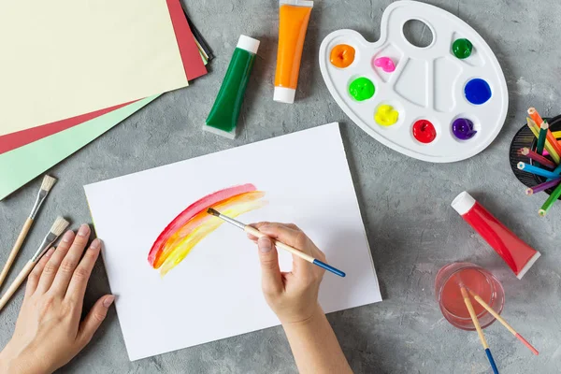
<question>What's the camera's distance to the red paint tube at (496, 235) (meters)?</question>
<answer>0.879</answer>
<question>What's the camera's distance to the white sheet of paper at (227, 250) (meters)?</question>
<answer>0.888</answer>
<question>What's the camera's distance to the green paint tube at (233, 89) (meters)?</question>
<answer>0.876</answer>
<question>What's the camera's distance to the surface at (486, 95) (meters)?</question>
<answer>0.887</answer>
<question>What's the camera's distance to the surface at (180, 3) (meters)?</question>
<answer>0.888</answer>
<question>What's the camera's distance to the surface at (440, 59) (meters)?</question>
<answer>0.888</answer>
